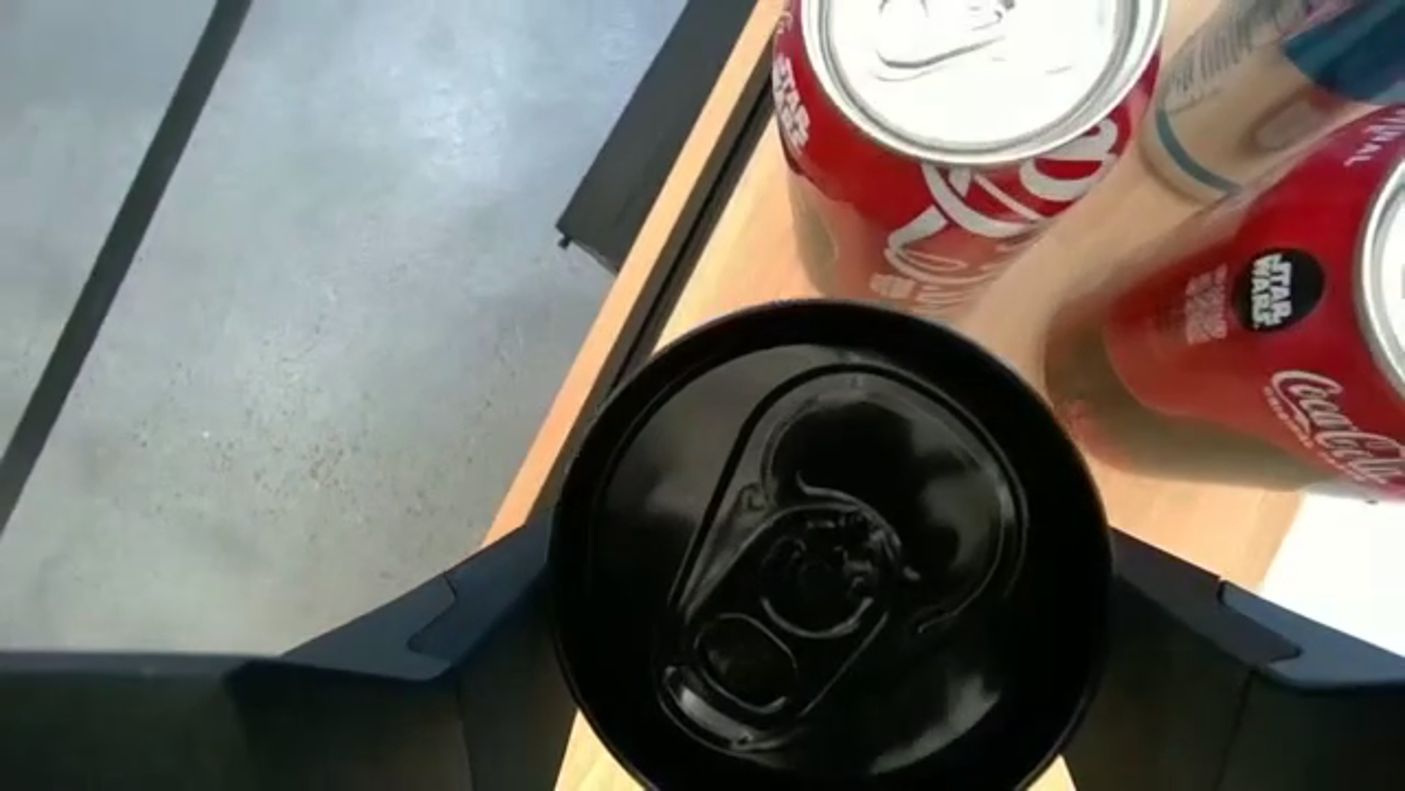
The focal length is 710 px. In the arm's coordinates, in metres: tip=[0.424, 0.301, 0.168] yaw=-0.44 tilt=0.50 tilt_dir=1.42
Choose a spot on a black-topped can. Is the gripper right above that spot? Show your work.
Black-topped can: at (833, 576)
Where the gripper would land: (774, 527)
Offset right in the picture: about 0.009 m
Offset up in the picture: about -0.005 m
Picture right, in the arm's axes = (cos(yaw), sin(yaw)) = (cos(-0.44), sin(-0.44)) = (0.905, -0.426)
Picture up, in the arm's axes = (-sin(yaw), cos(yaw)) = (0.426, 0.905)
Move = offset right * picture right + offset up * picture up = 0.009 * (0.905, -0.426) + (-0.005) * (0.426, 0.905) = (0.006, -0.008) m
New position = tip + move = (0.424, 0.301) + (0.006, -0.008) = (0.430, 0.293) m
Distance to move = sqrt(0.006^2 + (-0.008)^2) = 0.010 m
Lined up (within 0.02 m)? 0.010 < 0.02, so yes
